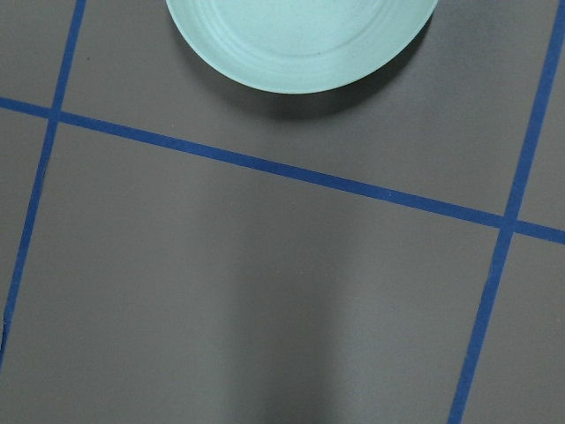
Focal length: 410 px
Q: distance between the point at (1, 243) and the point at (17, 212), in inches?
1.4 inches
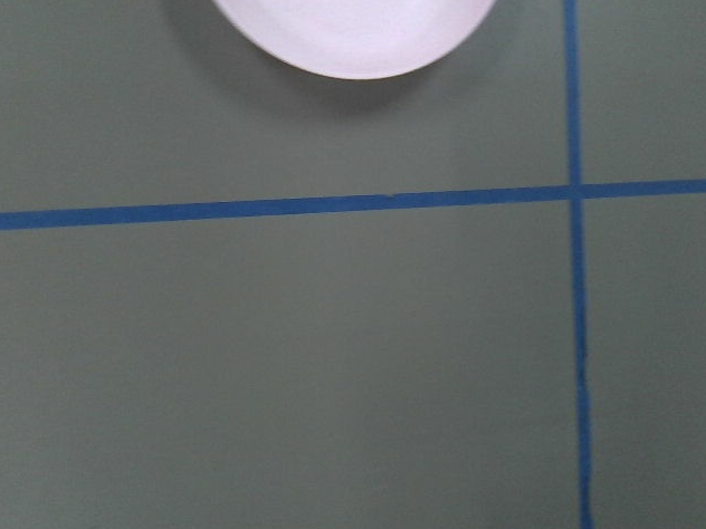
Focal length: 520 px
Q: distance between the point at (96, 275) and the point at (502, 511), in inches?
12.4 inches
